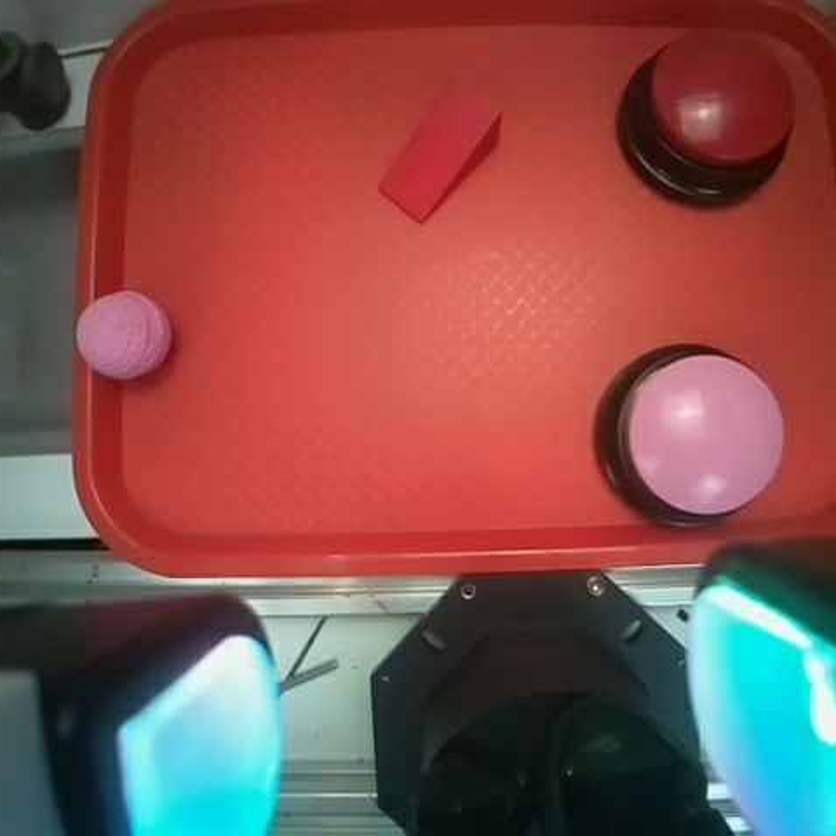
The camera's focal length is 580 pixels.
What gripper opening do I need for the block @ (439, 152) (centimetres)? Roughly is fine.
Probably around 3cm.
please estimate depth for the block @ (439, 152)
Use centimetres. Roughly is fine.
Around 28cm.
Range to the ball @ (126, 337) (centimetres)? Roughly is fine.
It's 26cm away.
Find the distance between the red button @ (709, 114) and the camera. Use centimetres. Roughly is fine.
26cm.
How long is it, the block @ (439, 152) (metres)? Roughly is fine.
Approximately 0.07m.
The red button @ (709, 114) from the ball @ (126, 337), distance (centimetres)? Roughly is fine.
About 29cm.
